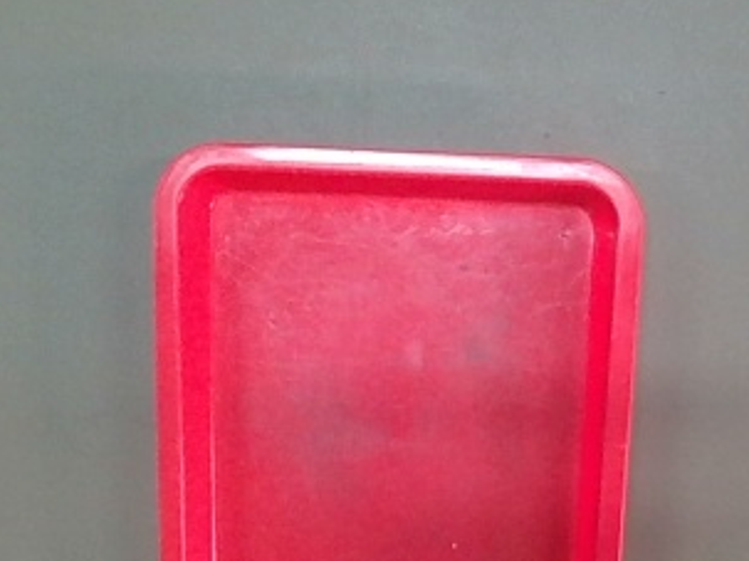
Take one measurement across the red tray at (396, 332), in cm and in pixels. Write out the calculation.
Actual size ≈ 26.2 cm
Edges: (158, 429), (625, 445)
Size in the image = sqrt((625 - 158)^2 + (445 - 429)^2) = 467 px
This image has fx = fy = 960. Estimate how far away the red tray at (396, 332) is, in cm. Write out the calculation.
Distance from the camera = focal length * actual size / size in the image = 960 * 26.2 / 467 = 53.9 cm
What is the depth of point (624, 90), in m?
0.533
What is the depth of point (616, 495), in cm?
54.5
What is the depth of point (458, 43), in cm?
52.7
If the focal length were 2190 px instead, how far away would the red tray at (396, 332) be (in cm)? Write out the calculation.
Distance from the camera = focal length * actual size / size in the image = 2190 * 26.2 / 467 = 122.9 cm
